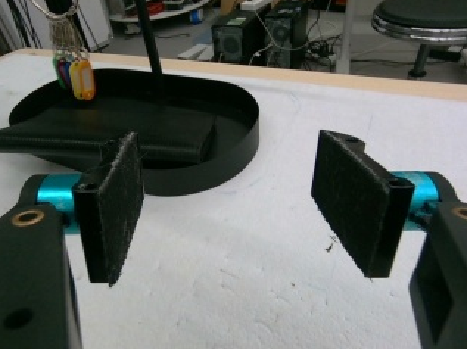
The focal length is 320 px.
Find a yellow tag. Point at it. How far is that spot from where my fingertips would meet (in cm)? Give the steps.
Where the fingertips would meet: at (228, 196), depth ≈ 11.2 cm
Yellow tag: at (80, 71), depth ≈ 38.1 cm
Ahead = object depth − fingertip depth = 38.1 − 11.2 = 26.9 cm
Right of the fingertips ≈ -15.5 cm
Down from the fingertips ≈ -13.0 cm
Distance = √(ahead² + right² + down²) = √(26.9² + (-15.5)² + (-13.0)²) = 33.7 cm
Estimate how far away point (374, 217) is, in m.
0.077
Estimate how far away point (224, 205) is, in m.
0.250
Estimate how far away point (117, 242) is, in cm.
8.5
